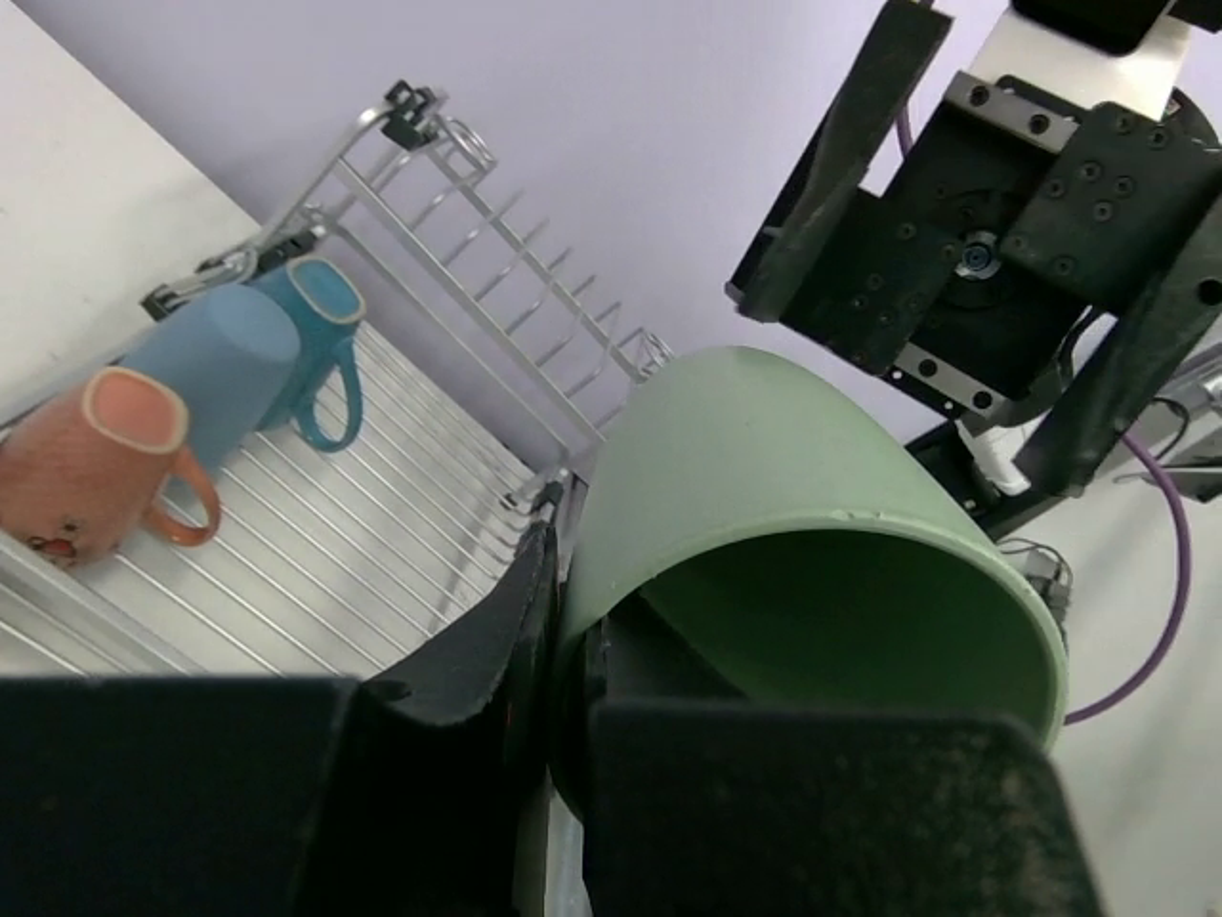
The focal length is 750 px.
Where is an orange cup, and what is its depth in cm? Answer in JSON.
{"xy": [86, 463], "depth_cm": 31.3}
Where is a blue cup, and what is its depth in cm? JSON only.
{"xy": [312, 291], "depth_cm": 44.9}
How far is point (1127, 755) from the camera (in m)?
1.225
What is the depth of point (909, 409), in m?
0.760
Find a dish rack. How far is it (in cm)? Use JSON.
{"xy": [346, 554], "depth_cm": 55.8}
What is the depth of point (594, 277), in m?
0.750
